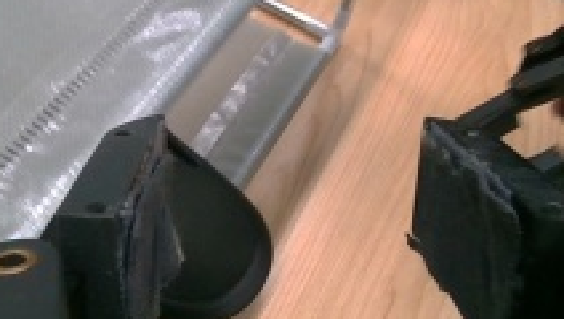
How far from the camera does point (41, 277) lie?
0.066 metres

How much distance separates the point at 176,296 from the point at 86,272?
0.213 metres

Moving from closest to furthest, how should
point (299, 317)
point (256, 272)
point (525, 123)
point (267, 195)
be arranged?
point (256, 272) < point (299, 317) < point (267, 195) < point (525, 123)

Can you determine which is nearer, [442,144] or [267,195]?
[442,144]

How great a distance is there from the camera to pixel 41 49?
0.505 feet

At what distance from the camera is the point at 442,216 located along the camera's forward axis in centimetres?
10.0

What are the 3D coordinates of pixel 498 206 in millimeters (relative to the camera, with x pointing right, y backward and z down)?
(30, -82, 6)

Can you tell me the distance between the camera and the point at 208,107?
0.384m

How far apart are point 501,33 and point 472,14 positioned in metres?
0.028

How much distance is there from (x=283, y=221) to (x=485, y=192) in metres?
0.274

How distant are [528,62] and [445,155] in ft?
0.781

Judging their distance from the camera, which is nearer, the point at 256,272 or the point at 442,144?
the point at 442,144

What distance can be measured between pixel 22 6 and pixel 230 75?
0.246 m

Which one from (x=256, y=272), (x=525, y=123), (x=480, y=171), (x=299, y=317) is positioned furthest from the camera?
(x=525, y=123)

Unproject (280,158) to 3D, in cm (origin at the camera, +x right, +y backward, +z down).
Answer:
(-0.2, -38.0, -0.1)

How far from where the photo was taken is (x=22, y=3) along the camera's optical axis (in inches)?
6.27

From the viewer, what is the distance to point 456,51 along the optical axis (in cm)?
46.4

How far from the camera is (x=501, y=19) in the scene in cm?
49.4

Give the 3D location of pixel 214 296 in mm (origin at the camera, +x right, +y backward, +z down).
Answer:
(-34, -283, 67)

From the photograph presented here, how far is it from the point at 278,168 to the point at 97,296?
0.302 m

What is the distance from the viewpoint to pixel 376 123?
1.349ft

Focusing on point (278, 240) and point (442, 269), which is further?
point (278, 240)

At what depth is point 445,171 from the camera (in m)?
0.098
